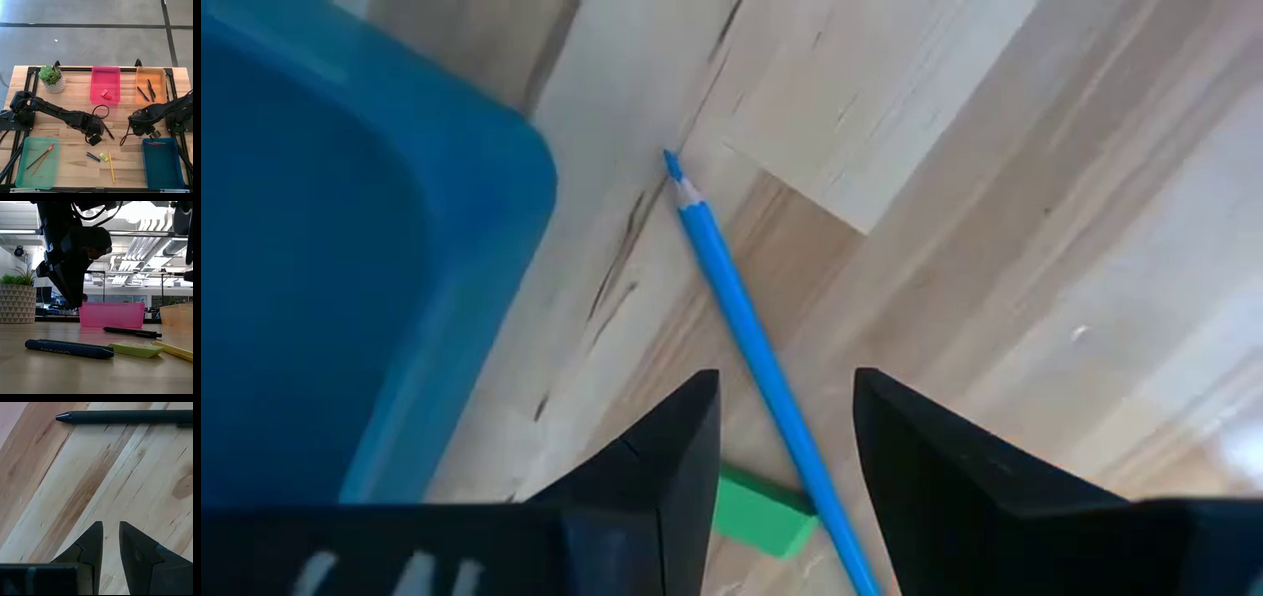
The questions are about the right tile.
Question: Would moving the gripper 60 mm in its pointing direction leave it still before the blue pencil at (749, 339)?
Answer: No

